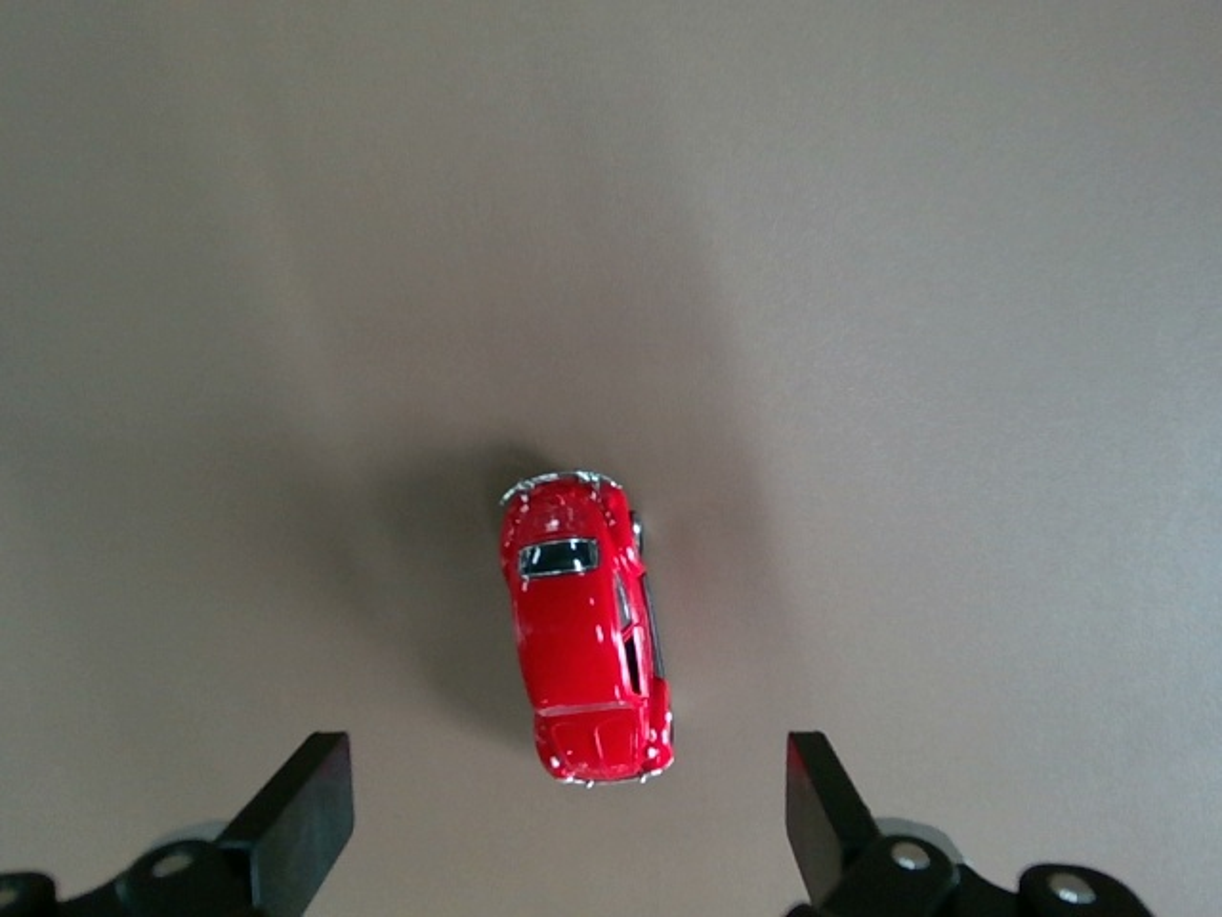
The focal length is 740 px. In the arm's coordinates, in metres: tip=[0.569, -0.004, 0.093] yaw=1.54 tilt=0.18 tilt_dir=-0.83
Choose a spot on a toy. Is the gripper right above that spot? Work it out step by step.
Toy: at (583, 629)
Where the gripper would land: (611, 621)
Gap right in the picture ≈ -0.009 m
Gap up in the picture ≈ -0.002 m
Picture right, in the arm's axes = (cos(yaw), sin(yaw)) = (cos(1.54), sin(1.54)) = (0.031, 1.000)
Picture up, in the arm's axes = (-sin(yaw), cos(yaw)) = (-1.000, 0.031)
Move = gap right × picture right + gap up × picture up = -0.009 × (0.031, 1.000) + (-0.002) × (-1.000, 0.031) = (0.002, -0.009) m
Target = tip + move = (0.569, -0.004) + (0.002, -0.009) = (0.571, -0.013) m
Length of the move = √(0.002² + (-0.009)²) = 0.009 m
Lined up (within 0.02 m)? 0.009 < 0.02, so yes
